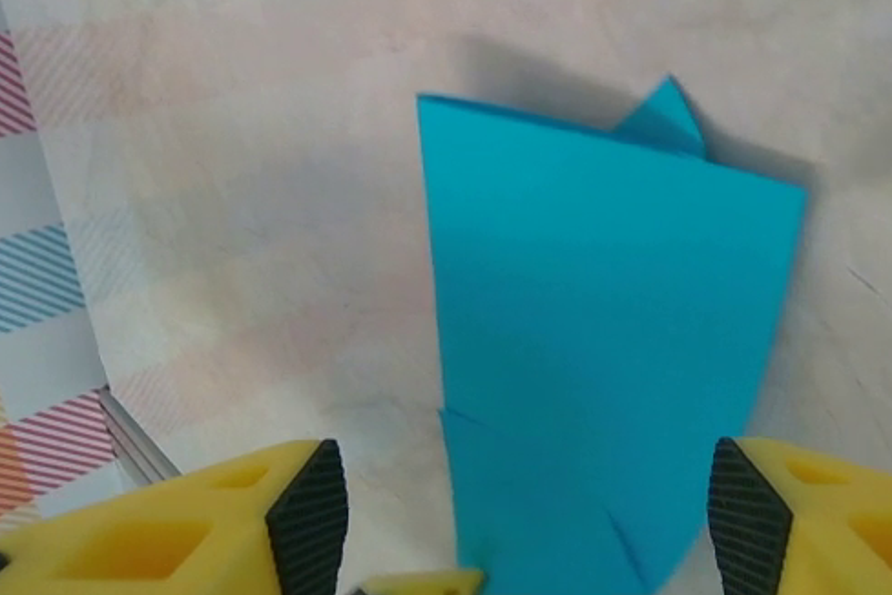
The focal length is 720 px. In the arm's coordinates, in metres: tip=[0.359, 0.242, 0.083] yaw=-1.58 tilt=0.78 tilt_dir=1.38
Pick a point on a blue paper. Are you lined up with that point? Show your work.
Blue paper: at (615, 267)
Where the gripper would land if lowered vertically: (773, 300)
Error right in the image ≈ -0.035 m
Error up in the image ≈ -0.002 m
Image right, in the arm's axes = (cos(yaw), sin(yaw)) = (cos(-1.58), sin(-1.58)) = (-0.009, -1.000)
Image up, in the arm's axes = (-sin(yaw), cos(yaw)) = (1.000, -0.009)
Move = error right × image right + error up × image up = -0.035 × (-0.009, -1.000) + (-0.002) × (1.000, -0.009) = (-0.002, 0.035) m
New position = tip + move = (0.359, 0.242) + (-0.002, 0.035) = (0.357, 0.277) m
Distance to move = √((-0.002)² + 0.035²) = 0.035 m
Lined up (within 0.02 m)? 0.035 ≥ 0.02, so no
